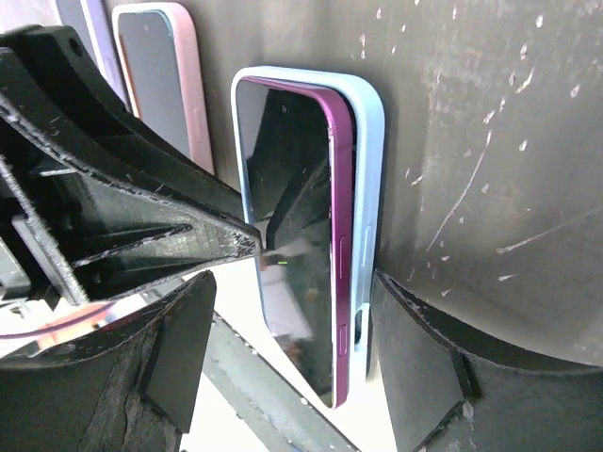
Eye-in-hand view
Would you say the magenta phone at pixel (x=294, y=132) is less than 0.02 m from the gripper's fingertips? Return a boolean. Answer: false
